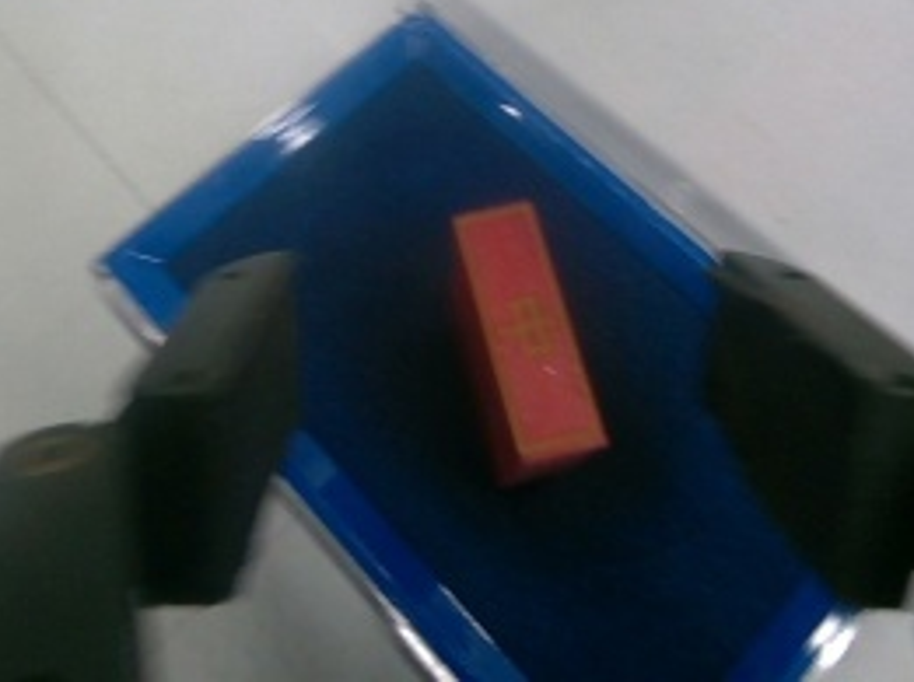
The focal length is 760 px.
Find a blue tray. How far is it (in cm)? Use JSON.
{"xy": [618, 571], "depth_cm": 12.3}
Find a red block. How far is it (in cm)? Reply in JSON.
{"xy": [541, 410], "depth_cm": 9.0}
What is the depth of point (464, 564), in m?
0.12
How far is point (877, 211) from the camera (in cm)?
16.0
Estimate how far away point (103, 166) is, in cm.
16.8
